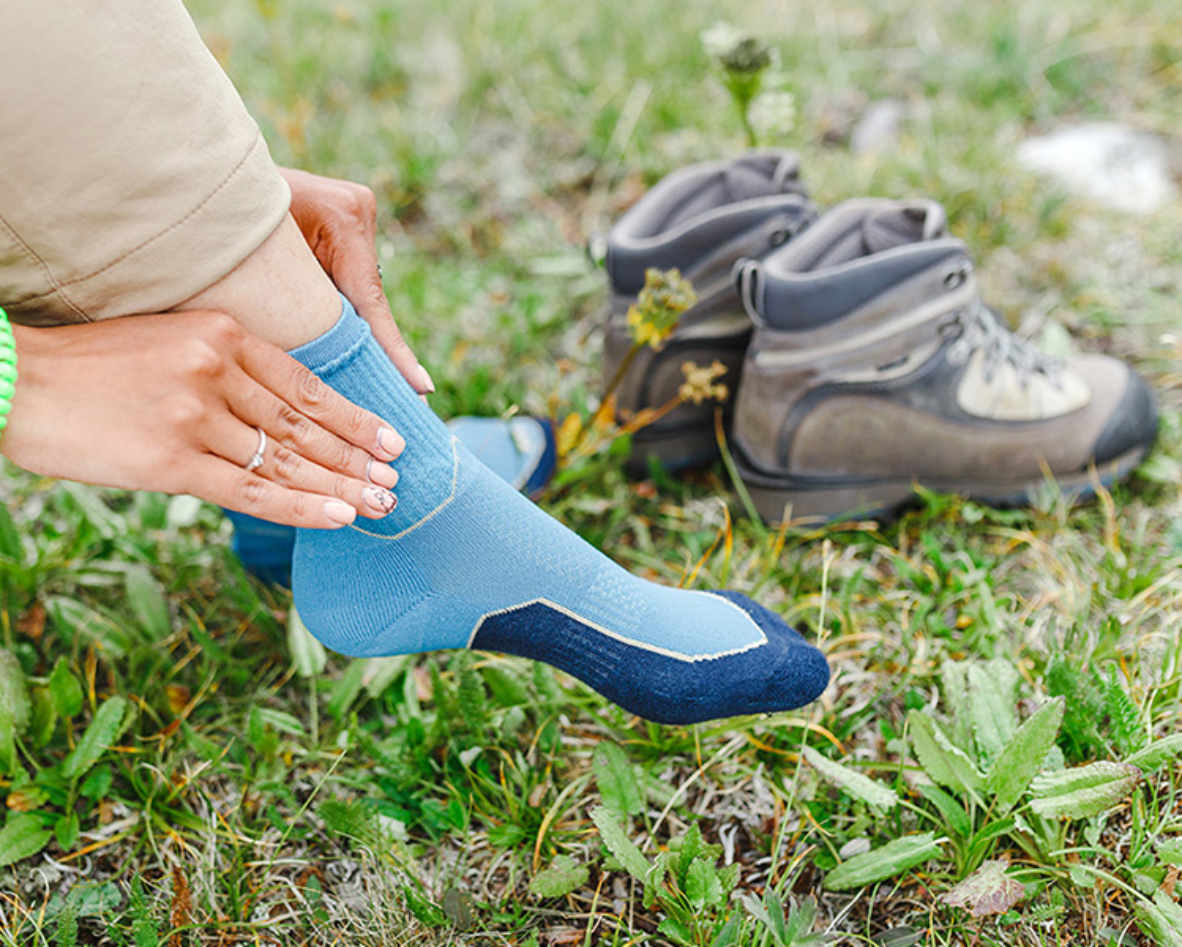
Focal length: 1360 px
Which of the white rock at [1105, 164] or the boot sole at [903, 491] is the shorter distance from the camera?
the boot sole
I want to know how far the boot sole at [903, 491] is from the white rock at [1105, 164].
519 millimeters
